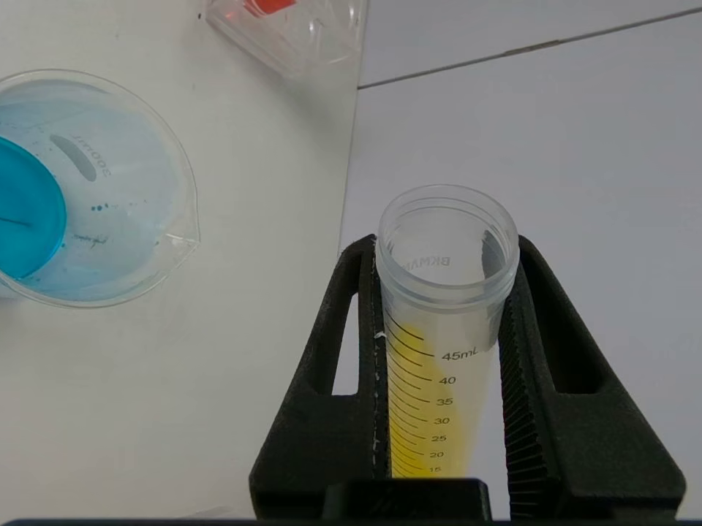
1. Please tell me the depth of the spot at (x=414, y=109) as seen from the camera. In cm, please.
43.7 centimetres
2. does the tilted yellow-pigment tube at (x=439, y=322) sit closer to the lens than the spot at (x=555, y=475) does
no
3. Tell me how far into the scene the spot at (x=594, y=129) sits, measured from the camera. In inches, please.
13.3 inches
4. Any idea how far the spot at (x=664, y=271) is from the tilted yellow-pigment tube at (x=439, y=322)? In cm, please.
26.6 centimetres
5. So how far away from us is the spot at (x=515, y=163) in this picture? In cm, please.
36.9 centimetres
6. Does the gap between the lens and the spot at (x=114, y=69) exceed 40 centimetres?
no
